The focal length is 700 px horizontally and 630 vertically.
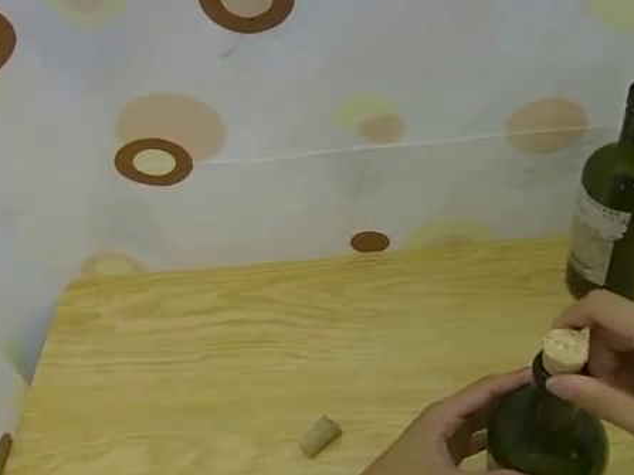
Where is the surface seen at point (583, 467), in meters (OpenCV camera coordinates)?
(0.164, 0.154, 0.457)

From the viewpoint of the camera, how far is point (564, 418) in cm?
41.9

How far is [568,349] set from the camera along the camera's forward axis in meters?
0.363

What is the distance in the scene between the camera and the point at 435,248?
785mm

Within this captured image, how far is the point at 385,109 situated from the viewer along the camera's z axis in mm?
616

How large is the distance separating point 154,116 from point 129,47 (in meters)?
0.086

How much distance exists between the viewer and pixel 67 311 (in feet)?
2.695

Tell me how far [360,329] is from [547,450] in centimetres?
31.9

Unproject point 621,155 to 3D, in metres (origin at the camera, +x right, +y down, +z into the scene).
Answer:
(0.249, -0.075, 0.564)

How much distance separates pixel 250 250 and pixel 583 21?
44.2cm

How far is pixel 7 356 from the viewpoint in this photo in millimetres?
711

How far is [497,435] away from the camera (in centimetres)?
46.5

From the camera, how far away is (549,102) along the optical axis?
60.4cm

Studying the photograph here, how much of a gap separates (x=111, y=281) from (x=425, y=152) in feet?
1.329

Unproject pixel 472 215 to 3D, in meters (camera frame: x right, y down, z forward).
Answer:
(0.166, -0.028, 0.747)

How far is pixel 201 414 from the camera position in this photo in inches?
28.36
